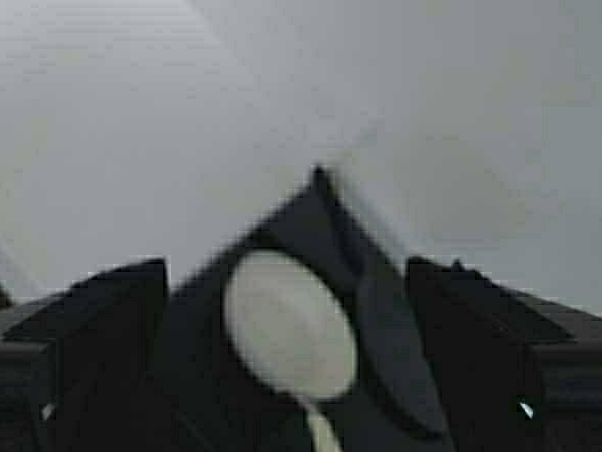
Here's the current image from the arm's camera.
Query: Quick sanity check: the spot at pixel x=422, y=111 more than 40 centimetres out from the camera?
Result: Yes
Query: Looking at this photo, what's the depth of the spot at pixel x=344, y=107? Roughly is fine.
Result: 105 centimetres
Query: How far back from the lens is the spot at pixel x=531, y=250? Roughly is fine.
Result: 102 centimetres
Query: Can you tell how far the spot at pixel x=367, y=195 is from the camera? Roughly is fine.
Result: 108 centimetres
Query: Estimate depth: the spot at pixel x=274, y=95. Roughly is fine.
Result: 108 centimetres
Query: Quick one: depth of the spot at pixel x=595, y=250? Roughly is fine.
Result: 99 centimetres
